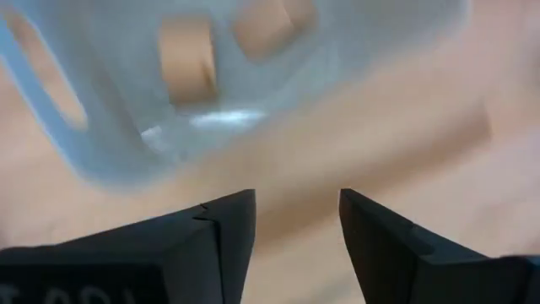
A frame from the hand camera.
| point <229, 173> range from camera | 20 centimeters |
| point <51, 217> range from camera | 18 centimeters |
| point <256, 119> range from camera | 20 centimeters |
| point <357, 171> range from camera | 21 centimeters |
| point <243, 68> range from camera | 19 centimeters |
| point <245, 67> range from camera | 19 centimeters |
